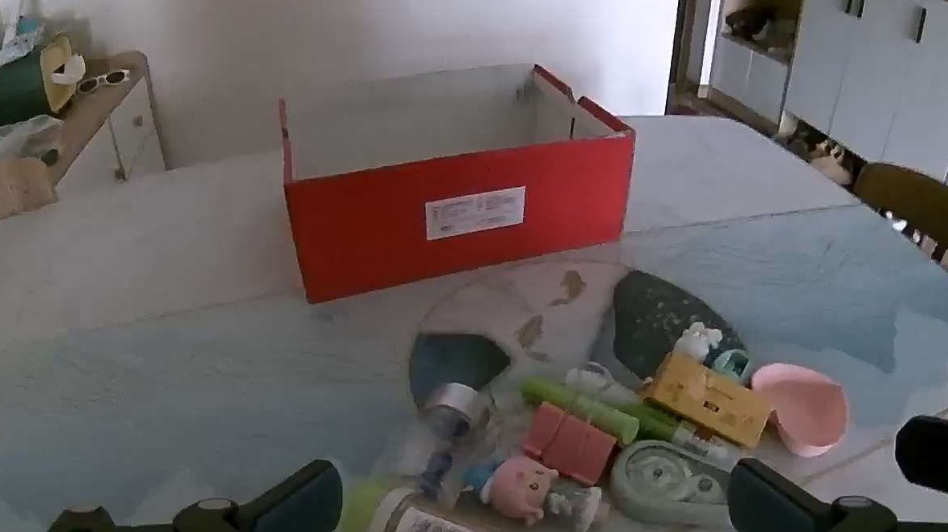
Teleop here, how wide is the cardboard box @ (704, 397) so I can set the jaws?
Close to 1.2 in.
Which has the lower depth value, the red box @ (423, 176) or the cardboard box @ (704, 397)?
It's the cardboard box.
